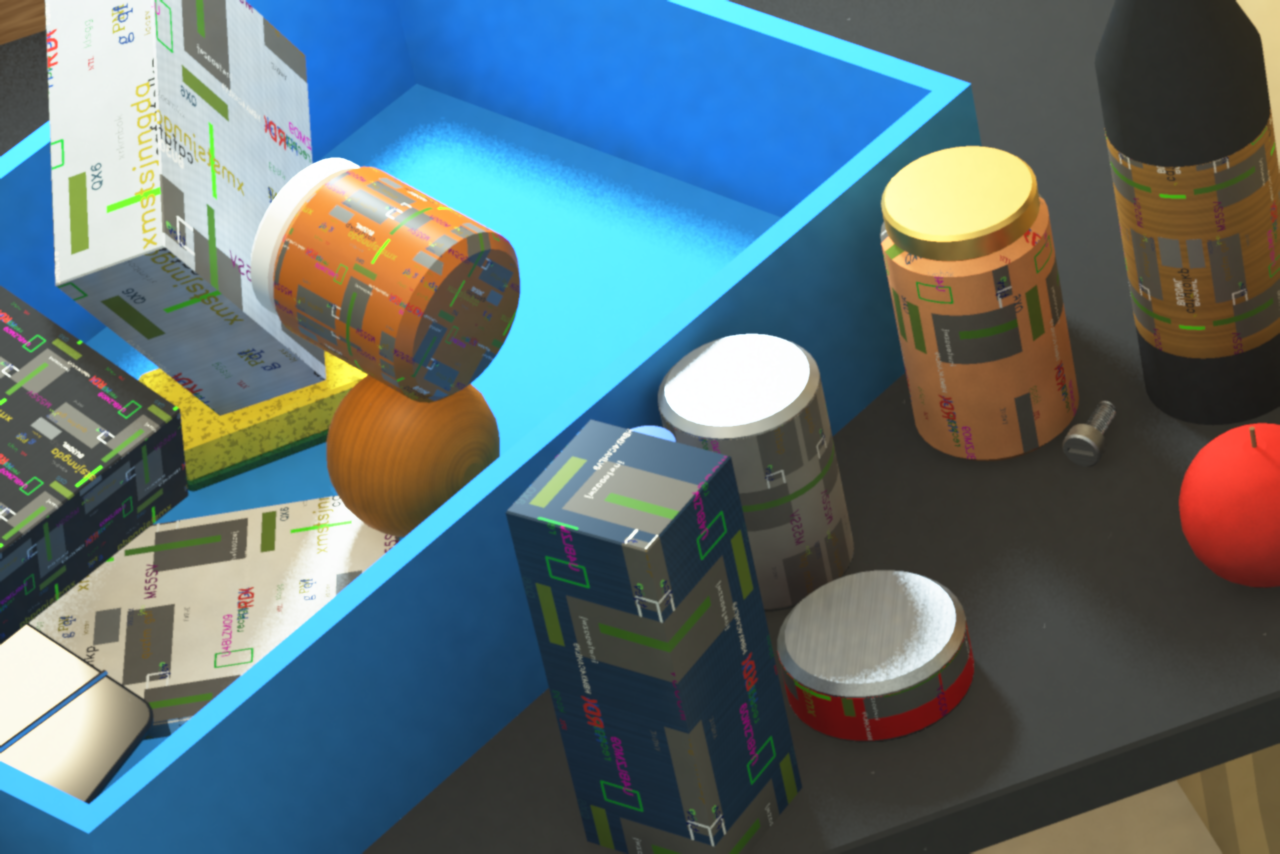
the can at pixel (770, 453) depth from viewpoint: 2.52 m.
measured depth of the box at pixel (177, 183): 2.61 m.
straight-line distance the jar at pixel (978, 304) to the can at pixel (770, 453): 0.13 m.
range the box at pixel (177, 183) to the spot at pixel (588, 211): 0.30 m.
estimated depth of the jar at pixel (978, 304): 2.57 m.
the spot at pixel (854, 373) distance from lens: 2.67 m.
